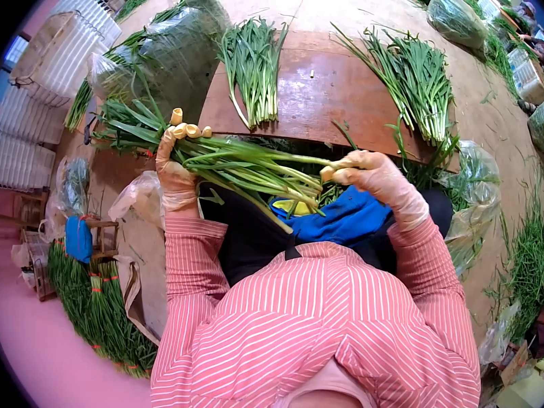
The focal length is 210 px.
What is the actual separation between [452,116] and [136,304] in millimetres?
1627

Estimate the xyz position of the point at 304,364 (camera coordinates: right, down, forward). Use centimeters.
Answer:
(2.5, 14.0, 14.1)

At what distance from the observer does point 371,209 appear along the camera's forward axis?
49.3 centimetres

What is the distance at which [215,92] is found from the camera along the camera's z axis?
0.536 m

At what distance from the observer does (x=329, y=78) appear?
49.4 centimetres

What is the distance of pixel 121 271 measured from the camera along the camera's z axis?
0.937 meters

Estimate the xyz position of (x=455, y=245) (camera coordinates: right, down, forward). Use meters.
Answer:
(0.665, 0.150, 0.533)

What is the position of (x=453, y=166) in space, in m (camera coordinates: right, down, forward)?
(0.516, -0.112, 0.422)

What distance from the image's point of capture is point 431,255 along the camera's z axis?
0.246 meters

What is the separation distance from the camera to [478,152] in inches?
19.17

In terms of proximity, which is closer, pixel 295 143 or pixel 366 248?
pixel 366 248

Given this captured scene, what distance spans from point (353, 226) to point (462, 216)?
460 mm

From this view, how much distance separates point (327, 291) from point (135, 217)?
3.643 ft

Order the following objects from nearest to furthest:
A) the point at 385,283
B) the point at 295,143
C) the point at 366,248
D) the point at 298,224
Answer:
the point at 385,283 < the point at 366,248 < the point at 298,224 < the point at 295,143

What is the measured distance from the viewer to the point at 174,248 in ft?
1.006

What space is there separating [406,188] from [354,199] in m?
0.251

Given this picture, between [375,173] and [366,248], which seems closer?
[375,173]

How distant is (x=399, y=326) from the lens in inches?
6.12

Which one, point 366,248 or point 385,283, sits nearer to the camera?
point 385,283

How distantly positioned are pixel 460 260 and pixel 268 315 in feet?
2.576

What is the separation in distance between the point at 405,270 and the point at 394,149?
316mm

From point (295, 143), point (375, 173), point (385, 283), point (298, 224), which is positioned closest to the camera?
point (385, 283)

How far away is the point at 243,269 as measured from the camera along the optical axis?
0.454m
